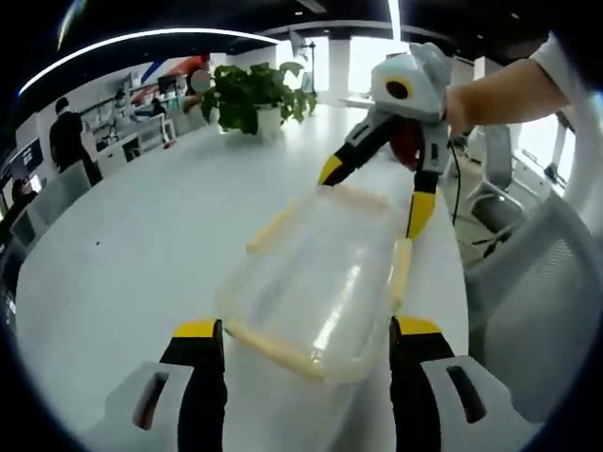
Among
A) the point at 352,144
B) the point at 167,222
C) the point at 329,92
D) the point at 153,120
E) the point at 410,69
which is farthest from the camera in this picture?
the point at 329,92

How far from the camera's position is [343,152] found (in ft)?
0.720

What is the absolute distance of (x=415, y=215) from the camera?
0.160 m

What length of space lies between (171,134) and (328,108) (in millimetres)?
2240

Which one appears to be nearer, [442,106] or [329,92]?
[442,106]

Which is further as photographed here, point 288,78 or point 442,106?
point 288,78

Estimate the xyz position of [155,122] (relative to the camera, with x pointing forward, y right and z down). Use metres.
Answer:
(1.911, -1.980, -1.396)

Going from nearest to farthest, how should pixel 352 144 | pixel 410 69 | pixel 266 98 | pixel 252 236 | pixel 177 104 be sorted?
pixel 410 69, pixel 352 144, pixel 252 236, pixel 266 98, pixel 177 104

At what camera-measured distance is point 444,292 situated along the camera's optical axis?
0.183m

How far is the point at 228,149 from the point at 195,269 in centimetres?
47.0

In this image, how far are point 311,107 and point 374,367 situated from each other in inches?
29.86

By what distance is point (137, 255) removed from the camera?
0.230 m

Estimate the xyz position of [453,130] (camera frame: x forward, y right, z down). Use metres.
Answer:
(0.169, 0.180, -0.114)

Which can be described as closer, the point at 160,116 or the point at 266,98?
the point at 266,98

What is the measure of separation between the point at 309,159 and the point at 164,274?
40.3 centimetres

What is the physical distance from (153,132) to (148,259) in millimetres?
2817

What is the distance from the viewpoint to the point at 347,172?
22.4cm

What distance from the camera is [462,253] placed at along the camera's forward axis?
113.8 centimetres

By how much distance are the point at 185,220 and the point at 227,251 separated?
0.383 feet

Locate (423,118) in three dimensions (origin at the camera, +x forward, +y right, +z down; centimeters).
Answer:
(15.3, 12.2, -10.8)

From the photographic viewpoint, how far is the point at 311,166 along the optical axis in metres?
0.441

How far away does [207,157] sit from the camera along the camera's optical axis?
536 millimetres

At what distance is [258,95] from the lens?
49.2cm
